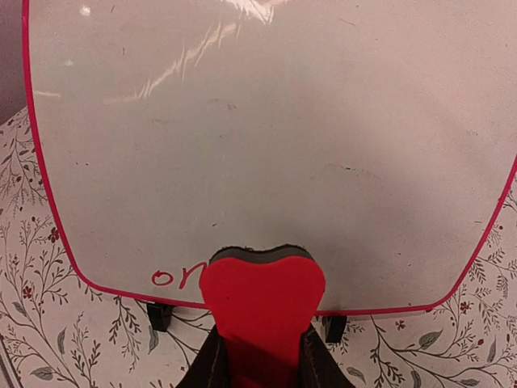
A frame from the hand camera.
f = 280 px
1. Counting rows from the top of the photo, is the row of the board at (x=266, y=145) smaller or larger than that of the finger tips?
smaller
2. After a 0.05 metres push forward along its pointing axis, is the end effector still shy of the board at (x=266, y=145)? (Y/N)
Y
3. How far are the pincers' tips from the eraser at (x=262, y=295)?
2.5 centimetres
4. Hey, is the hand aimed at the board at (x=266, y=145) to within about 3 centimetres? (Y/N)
N
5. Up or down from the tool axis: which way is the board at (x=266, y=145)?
up
